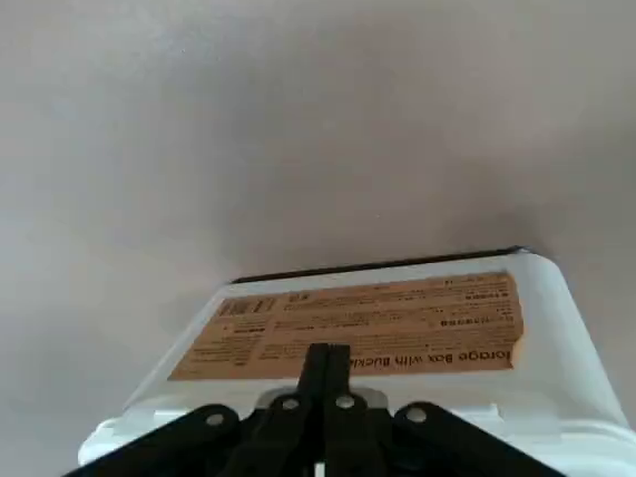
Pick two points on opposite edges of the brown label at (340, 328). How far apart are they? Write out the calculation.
Physical size ≈ 15.0 cm
Edge pixels: (198, 336), (521, 319)
Apparent size = sqrt((521 - 198)^2 + (336 - 319)^2) = 323 px
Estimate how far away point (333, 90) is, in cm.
19.7
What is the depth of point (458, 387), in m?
0.144
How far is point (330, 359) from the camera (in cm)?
13.6
